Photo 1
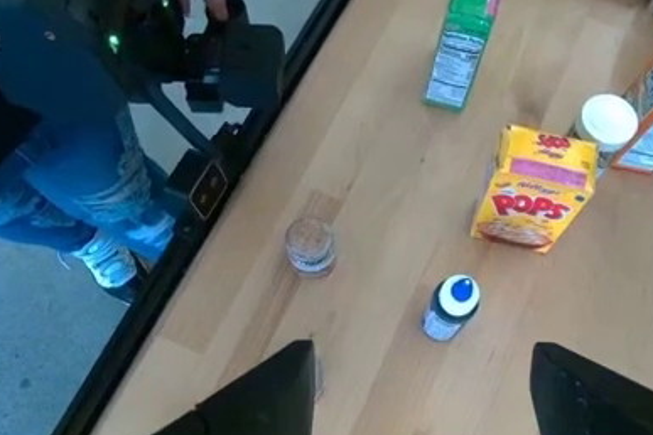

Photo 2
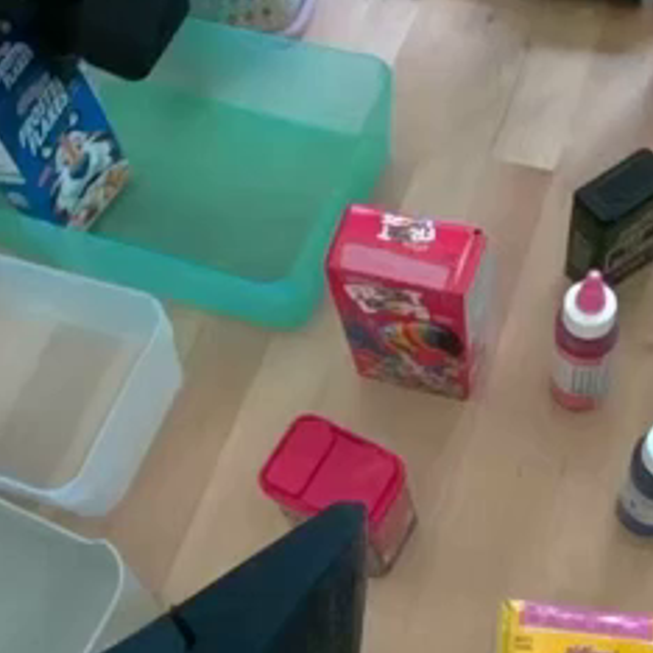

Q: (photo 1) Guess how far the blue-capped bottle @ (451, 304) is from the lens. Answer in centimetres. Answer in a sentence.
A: That's 38.6 cm.
